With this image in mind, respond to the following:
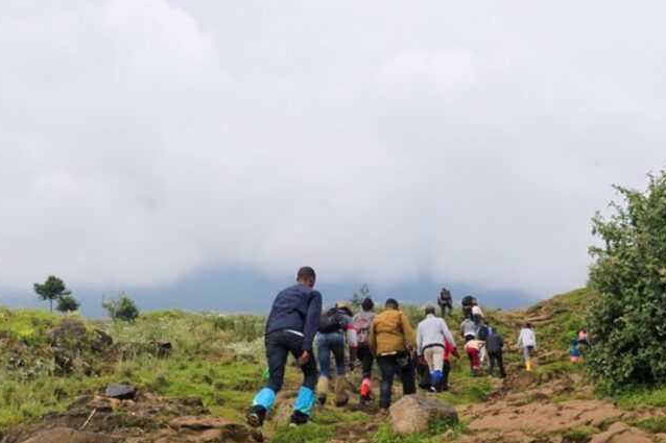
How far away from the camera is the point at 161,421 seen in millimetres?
12519

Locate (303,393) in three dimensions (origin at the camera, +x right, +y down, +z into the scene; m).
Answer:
(-0.41, 2.38, 11.94)

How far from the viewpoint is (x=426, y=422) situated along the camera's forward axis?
1038cm

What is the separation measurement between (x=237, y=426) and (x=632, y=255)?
19.9 feet

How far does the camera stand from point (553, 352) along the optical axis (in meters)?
23.7

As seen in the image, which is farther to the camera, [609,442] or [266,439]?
[266,439]

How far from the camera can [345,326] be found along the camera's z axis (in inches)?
618

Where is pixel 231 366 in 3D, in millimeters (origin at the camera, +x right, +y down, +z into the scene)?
(-2311, 3298, 19622)

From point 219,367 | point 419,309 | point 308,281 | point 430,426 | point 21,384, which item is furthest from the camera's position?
point 419,309

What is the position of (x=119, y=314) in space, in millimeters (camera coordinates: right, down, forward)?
(-9692, 4227, 39306)

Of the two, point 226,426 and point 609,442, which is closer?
point 609,442

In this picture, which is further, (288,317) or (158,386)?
(158,386)

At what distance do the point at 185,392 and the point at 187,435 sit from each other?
412cm

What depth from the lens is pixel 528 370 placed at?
1955 centimetres

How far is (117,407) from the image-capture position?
1301cm

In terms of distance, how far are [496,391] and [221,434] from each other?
754 centimetres

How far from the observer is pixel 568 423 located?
9.31 meters

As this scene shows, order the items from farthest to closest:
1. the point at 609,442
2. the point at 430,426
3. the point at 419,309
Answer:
the point at 419,309 → the point at 430,426 → the point at 609,442

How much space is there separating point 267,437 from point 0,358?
25.0ft

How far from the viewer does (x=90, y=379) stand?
53.1 ft

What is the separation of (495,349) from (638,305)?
8644mm

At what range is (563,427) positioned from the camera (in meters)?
8.98

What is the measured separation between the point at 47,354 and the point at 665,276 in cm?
1212
